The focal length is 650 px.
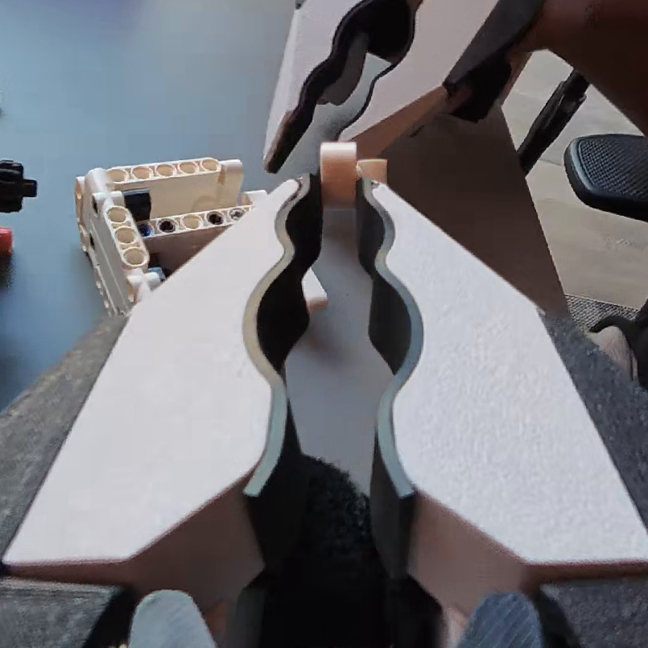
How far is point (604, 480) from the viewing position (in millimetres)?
73

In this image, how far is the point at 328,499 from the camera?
189 mm

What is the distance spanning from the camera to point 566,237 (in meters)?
1.571

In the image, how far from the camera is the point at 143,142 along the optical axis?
254 millimetres

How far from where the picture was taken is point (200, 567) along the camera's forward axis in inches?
2.75

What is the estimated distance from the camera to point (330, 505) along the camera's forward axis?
188mm

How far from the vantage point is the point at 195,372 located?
88mm

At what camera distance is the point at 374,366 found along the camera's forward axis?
224 millimetres

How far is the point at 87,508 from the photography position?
7.2cm
